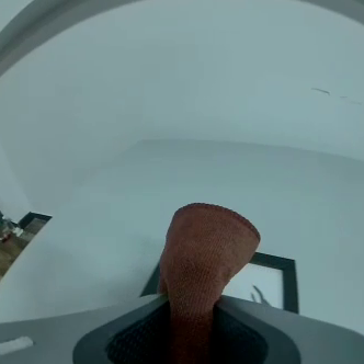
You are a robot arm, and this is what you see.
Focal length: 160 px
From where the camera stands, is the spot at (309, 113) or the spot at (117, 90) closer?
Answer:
spot at (309, 113)
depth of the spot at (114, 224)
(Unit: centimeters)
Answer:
25.7
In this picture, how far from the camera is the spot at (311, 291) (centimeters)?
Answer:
12.8
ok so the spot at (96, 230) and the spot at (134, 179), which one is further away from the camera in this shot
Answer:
spot at (134, 179)
